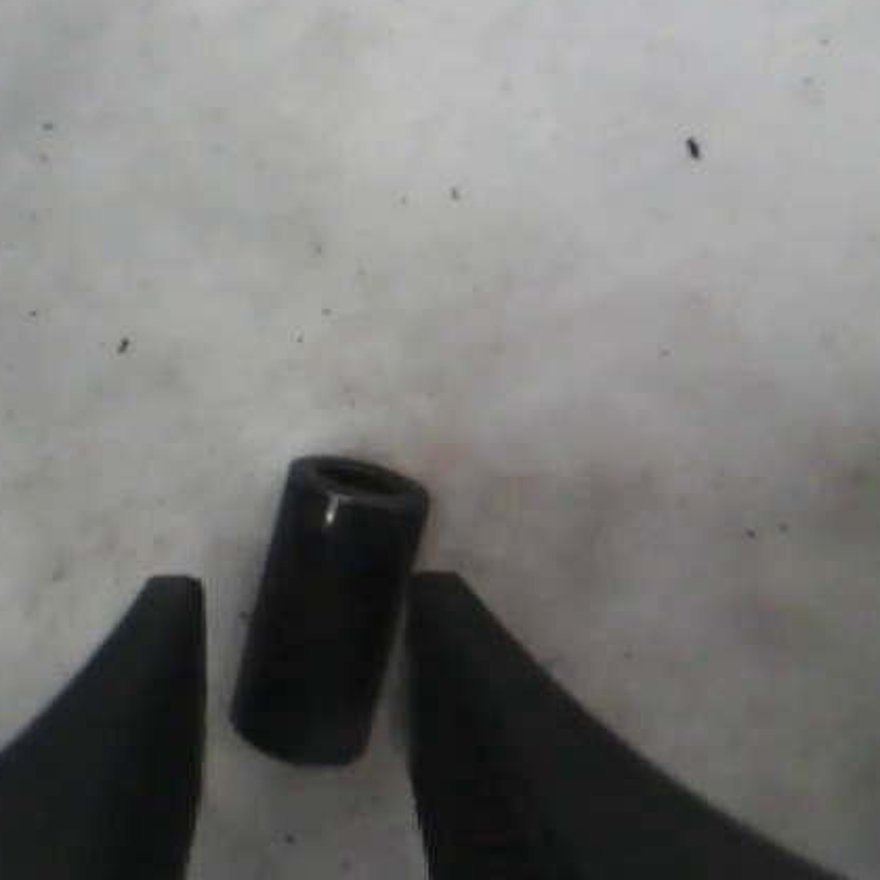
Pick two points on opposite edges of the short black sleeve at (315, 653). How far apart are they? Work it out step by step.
True size ≈ 3.6 cm
Edge pixels: (286, 762), (366, 464)
Size in pixels = √((366 − 286)² + (762 − 464)²) = 309 px
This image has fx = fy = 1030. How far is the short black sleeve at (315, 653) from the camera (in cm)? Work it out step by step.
Distance = focal length × true size ÷ size in pixels = 1030 × 3.6 ÷ 309 = 12.0 cm
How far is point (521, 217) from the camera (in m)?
0.127
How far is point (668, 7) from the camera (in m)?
0.123
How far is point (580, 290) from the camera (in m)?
0.127
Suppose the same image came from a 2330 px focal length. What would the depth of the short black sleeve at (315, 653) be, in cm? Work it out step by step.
Distance = focal length × true size ÷ size in pixels = 2330 × 3.6 ÷ 309 = 27.1 cm
